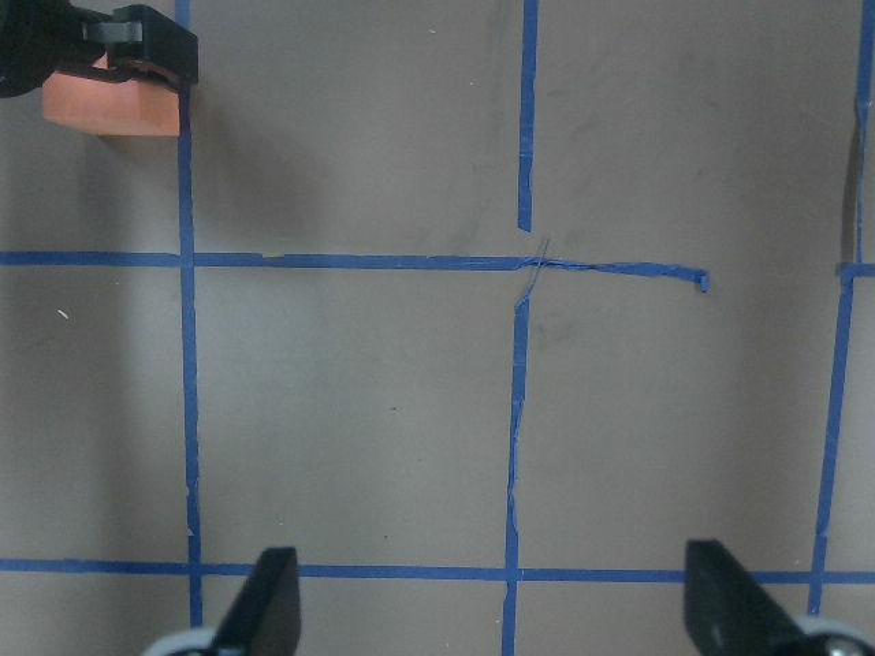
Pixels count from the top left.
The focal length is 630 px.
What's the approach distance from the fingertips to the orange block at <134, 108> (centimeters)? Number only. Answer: 25.1
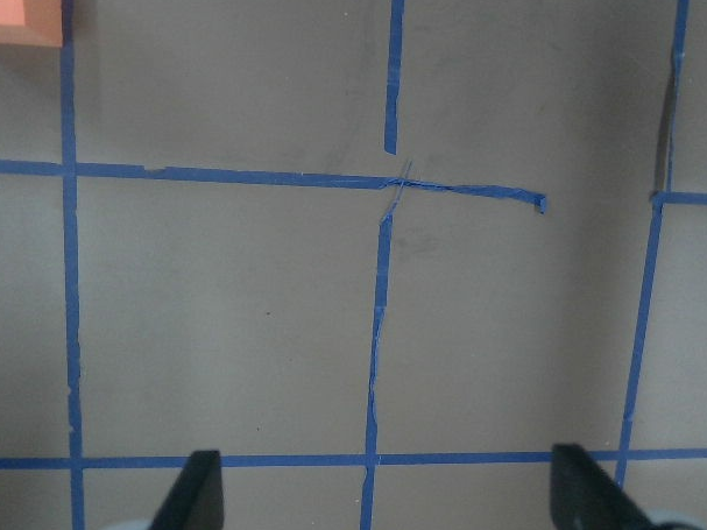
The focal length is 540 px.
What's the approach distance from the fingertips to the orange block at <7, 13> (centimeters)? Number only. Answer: 19.7
